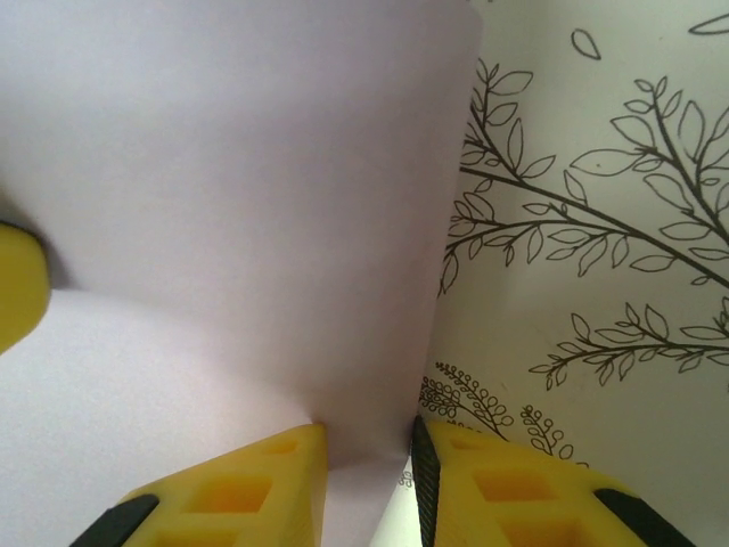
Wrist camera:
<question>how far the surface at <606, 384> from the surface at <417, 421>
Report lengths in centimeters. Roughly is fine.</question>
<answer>~4 cm</answer>
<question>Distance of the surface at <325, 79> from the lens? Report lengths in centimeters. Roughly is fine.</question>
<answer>The depth is 8 cm.</answer>
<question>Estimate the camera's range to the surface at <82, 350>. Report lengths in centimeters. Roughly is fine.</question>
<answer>About 11 cm from the camera.</answer>
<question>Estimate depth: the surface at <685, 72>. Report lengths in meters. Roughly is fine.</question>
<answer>Estimated at 0.06 m.</answer>
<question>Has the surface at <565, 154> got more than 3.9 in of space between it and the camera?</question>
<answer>no</answer>
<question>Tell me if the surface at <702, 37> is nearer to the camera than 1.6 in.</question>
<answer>no</answer>
